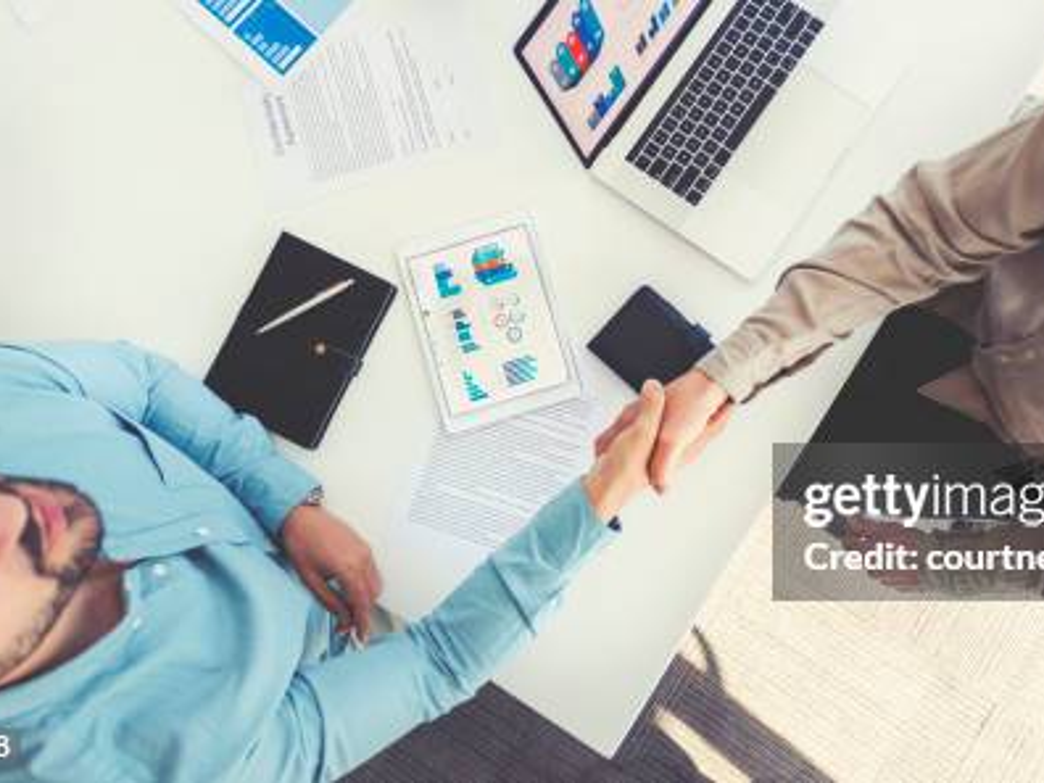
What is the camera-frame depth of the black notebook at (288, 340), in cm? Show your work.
Edges: (349, 261), (263, 425)
Real size across the view ≈ 21.8 cm
Size in pixels = √((349 − 263)² + (425 − 261)²) = 185 px
Focal length ≈ 1020 px
Depth = focal length × real size / size in pixels = 1020 × 21.8 / 185 = 120.2 cm
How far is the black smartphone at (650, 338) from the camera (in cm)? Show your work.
Edges: (618, 307), (687, 371)
Real size across the view ≈ 10.5 cm
Size in pixels = √((687 − 618)² + (371 − 307)²) = 94 px
Depth = focal length × real size / size in pixels = 1020 × 10.5 / 94 = 113.9 cm
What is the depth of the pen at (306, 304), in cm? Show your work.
Edges: (255, 333), (355, 279)
Real size across the view ≈ 13.4 cm
Size in pixels = √((355 − 255)² + (333 − 279)²) = 114 px
Depth = focal length × real size / size in pixels = 1020 × 13.4 / 114 = 119.9 cm
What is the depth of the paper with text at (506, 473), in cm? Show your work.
Edges: (409, 506), (589, 458)
Real size across the view ≈ 21.4 cm
Size in pixels = √((589 − 409)² + (506 − 458)²) = 186 px
Depth = focal length × real size / size in pixels = 1020 × 21.4 / 186 = 117.4 cm
